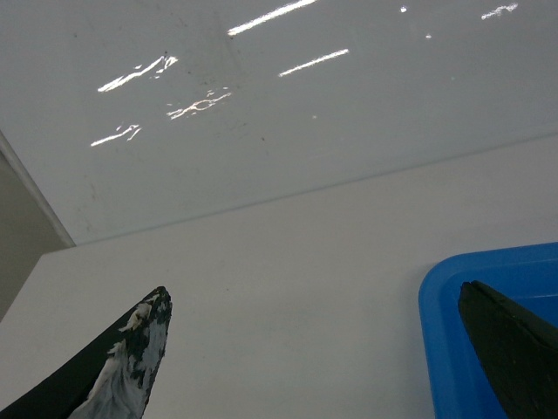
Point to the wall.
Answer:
[262, 105]

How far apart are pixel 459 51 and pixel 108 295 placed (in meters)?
0.468

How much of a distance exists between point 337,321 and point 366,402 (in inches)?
2.56

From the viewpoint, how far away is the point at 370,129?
1.209 ft

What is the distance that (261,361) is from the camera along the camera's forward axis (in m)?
0.294

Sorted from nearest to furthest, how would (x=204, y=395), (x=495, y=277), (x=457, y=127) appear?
(x=495, y=277), (x=204, y=395), (x=457, y=127)

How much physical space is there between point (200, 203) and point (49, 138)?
0.224 metres

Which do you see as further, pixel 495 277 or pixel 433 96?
pixel 433 96

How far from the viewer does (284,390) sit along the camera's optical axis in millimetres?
270

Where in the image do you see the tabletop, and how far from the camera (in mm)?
(288,289), 329 mm

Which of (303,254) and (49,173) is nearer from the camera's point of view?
(303,254)

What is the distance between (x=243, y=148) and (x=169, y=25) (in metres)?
0.148

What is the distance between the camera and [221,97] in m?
0.390

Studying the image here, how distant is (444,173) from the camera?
0.341 metres

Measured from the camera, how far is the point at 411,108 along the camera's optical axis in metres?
0.350

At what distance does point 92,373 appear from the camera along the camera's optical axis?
0.066m

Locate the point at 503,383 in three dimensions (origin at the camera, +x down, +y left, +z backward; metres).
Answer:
(0.040, -0.052, -0.082)

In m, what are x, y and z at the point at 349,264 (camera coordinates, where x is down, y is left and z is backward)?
(0.044, -0.058, -0.319)

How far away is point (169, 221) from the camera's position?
1.586 ft
